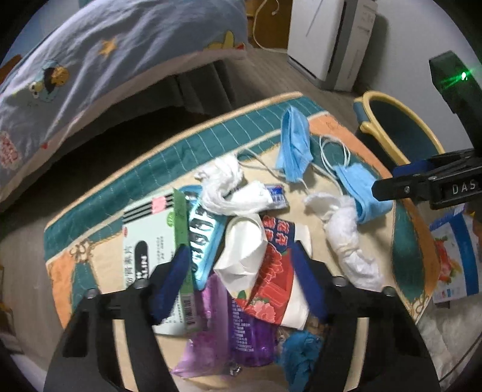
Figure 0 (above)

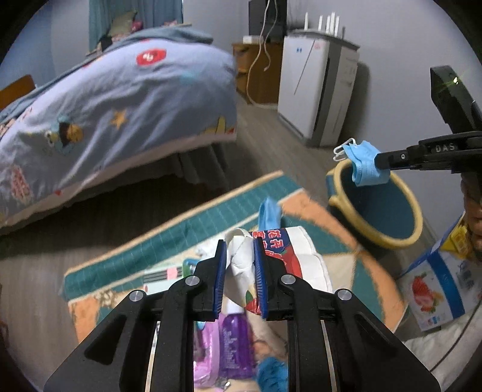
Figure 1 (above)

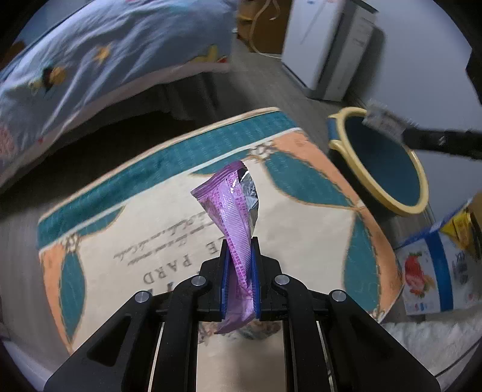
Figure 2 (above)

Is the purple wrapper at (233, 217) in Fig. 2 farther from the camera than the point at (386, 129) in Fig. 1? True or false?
false
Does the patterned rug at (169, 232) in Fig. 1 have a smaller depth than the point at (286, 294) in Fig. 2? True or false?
false
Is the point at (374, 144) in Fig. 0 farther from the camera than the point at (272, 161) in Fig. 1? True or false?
false
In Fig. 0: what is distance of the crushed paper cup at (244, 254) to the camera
roughly 12.7 cm
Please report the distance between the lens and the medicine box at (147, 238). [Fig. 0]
roughly 14.6 cm
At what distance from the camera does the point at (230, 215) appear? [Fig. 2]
roughly 10.3 cm
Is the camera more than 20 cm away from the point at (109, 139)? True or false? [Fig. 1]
true
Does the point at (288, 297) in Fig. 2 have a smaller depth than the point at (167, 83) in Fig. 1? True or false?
true
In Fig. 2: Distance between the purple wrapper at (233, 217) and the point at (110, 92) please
roughly 39.6 cm
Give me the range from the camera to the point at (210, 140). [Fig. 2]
roughly 27.0 cm
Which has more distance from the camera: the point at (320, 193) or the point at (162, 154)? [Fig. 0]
the point at (162, 154)
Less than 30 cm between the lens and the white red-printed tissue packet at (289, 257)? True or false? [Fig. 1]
true
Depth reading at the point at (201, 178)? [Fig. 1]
roughly 52.9 cm
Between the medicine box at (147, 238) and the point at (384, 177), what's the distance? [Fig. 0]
roughly 29.8 cm
